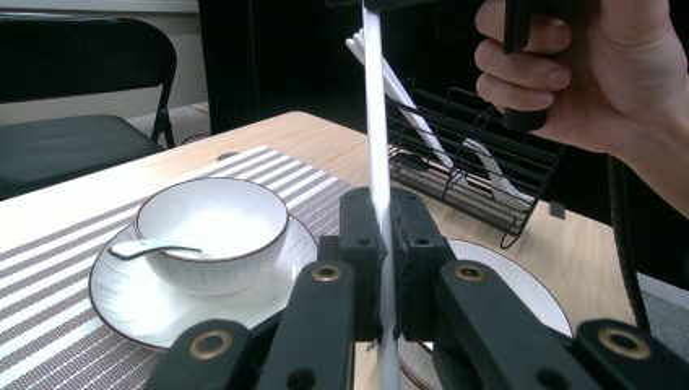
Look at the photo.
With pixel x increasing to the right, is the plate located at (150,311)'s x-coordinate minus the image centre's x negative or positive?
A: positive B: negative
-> B
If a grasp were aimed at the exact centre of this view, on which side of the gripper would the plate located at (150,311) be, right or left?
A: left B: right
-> A
